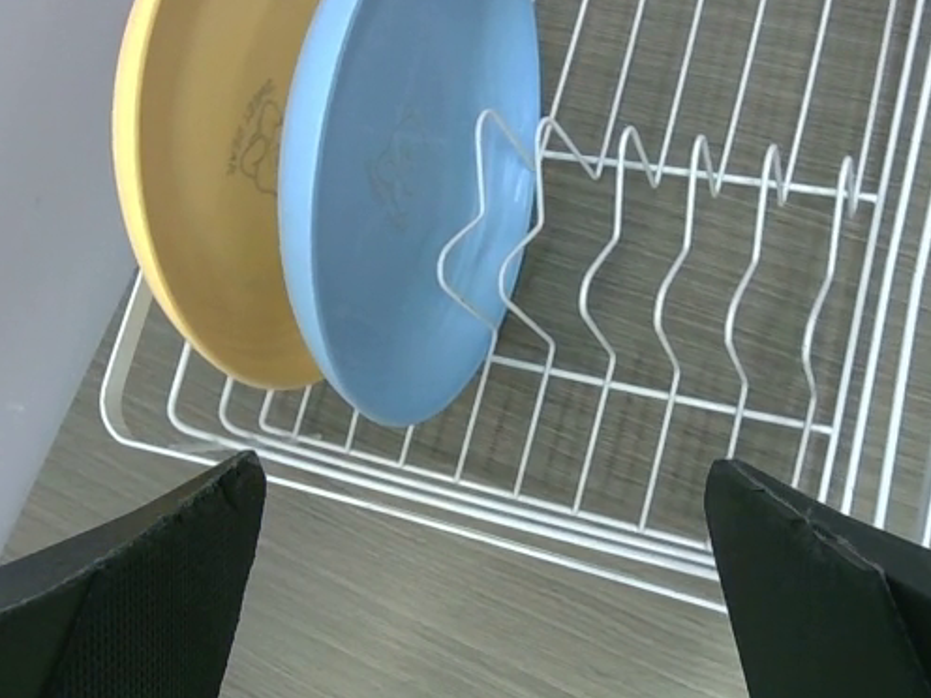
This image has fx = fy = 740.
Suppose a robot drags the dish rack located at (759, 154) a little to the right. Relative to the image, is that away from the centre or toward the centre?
Away from the centre
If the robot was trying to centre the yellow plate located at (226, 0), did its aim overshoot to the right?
Yes
